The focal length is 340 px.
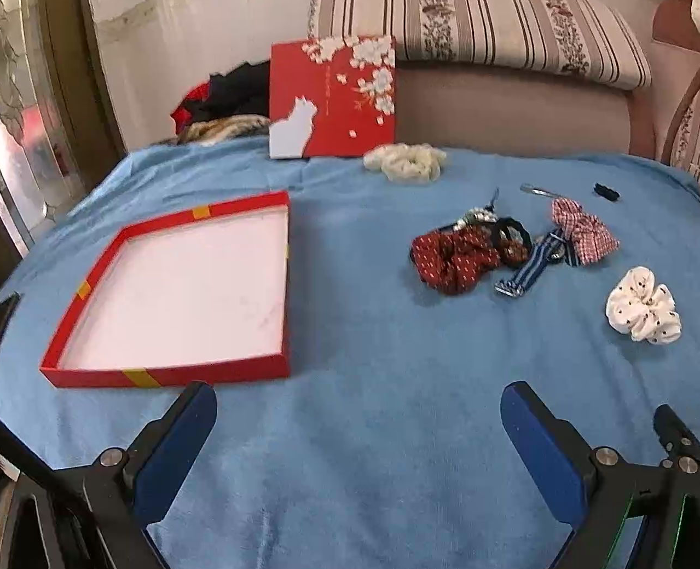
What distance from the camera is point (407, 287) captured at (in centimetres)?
30.7

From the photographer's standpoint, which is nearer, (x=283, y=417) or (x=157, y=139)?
(x=283, y=417)

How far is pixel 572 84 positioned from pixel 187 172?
816 millimetres

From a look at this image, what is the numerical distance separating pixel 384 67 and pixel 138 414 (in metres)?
0.603

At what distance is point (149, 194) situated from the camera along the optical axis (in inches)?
22.09

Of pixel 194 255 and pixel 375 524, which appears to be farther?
pixel 194 255

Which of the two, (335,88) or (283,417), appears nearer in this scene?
(283,417)

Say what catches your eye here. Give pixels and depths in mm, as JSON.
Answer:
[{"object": "dark red scrunchie", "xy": [453, 259], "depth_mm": 296}, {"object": "blue striped strap", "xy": [530, 267], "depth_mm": 306}, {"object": "small black clip", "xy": [605, 190], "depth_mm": 395}, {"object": "metal pin", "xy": [540, 191], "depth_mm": 426}, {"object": "shallow red tray", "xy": [166, 376], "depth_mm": 227}, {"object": "blue cloth", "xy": [372, 413], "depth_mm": 213}]

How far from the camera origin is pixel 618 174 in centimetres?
47.0

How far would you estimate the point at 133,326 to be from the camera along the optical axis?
0.286m

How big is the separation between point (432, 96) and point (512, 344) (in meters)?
0.535

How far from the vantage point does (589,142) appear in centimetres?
52.9

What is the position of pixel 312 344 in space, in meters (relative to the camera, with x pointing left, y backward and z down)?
(0.030, -0.265, 0.048)

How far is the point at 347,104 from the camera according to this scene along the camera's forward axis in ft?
1.753

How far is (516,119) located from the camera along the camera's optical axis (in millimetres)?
555

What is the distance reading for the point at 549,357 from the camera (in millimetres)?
227

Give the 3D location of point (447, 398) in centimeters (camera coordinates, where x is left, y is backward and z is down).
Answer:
(-6.7, -21.5, 7.9)

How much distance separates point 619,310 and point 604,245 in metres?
0.104
